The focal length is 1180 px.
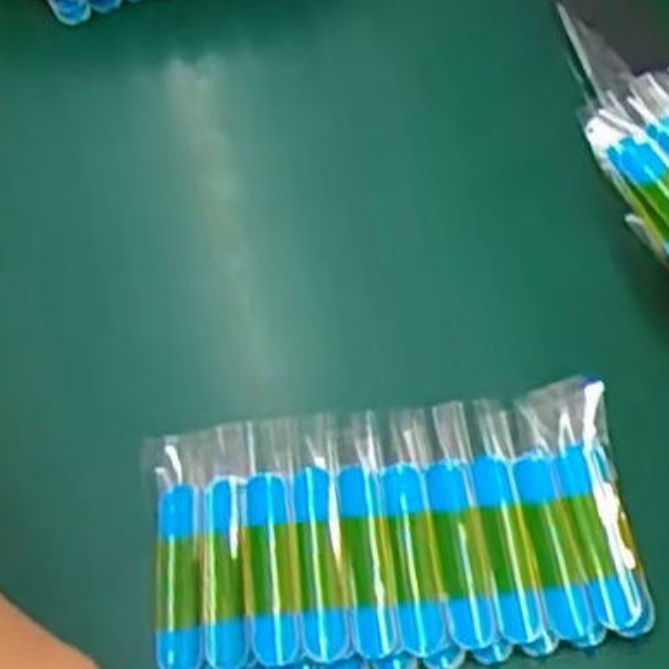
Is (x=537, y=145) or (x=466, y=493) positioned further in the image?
(x=537, y=145)

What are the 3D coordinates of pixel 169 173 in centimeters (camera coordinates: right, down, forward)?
(-8.7, -8.5, 61.9)

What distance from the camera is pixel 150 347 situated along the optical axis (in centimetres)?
70.2

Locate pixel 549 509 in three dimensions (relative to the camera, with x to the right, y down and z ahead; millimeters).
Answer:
(71, 58, 398)

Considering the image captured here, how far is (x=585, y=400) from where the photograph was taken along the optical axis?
1.377 ft

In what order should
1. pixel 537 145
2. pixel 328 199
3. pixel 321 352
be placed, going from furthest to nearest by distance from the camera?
pixel 321 352, pixel 328 199, pixel 537 145

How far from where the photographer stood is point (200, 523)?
397mm

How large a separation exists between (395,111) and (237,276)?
0.153 meters

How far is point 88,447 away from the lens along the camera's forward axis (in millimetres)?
746

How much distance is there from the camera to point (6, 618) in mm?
340

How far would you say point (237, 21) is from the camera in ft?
1.779

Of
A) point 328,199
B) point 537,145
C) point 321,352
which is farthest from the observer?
point 321,352

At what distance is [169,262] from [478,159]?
0.653 ft

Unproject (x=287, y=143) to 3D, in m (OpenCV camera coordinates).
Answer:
(-0.024, -0.095, 0.584)

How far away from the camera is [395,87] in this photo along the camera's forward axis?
540 millimetres

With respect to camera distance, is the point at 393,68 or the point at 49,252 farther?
the point at 49,252

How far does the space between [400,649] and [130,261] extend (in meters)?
0.350

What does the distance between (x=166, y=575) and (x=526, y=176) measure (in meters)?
0.252

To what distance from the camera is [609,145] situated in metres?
0.434

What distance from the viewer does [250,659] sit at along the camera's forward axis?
0.373m

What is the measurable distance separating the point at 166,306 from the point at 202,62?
0.557 feet

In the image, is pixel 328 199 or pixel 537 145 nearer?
pixel 537 145

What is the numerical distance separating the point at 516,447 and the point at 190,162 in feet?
0.883
